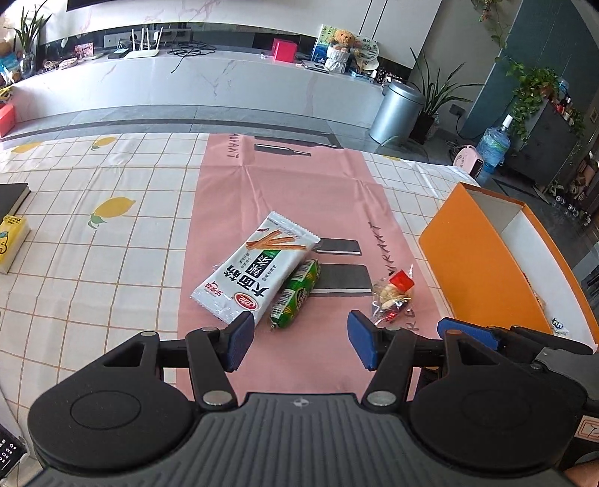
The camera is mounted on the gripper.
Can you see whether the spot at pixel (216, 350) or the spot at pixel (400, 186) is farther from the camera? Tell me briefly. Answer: the spot at pixel (400, 186)
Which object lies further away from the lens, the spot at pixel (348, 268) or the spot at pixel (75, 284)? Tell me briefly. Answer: Looks like the spot at pixel (348, 268).
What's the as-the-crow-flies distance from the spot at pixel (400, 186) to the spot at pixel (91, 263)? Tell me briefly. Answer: Around 501 mm, point to point.
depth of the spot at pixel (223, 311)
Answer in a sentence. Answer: The camera is 227 mm from the spot at pixel (223, 311).
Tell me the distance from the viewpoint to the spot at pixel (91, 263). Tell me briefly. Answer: Roughly 236 mm.
